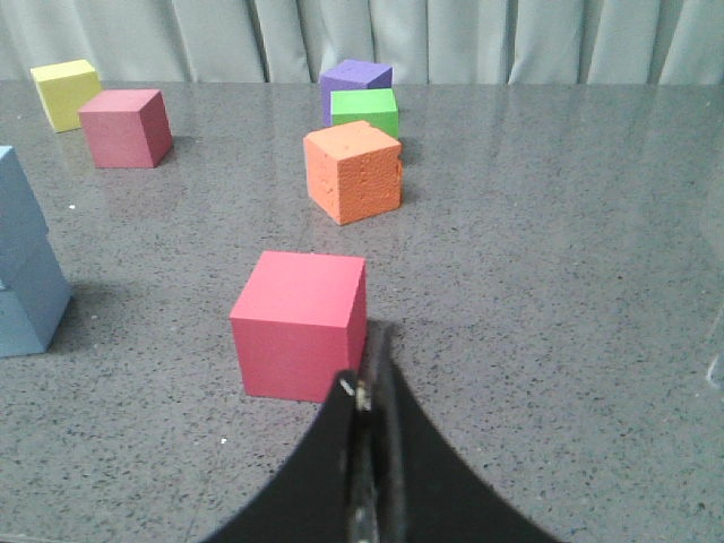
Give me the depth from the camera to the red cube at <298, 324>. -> 28.0 centimetres
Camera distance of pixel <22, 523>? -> 26.1 centimetres
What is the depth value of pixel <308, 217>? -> 47.6 centimetres
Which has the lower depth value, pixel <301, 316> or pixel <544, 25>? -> pixel <301, 316>
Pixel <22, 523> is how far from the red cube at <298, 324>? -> 15.7 centimetres
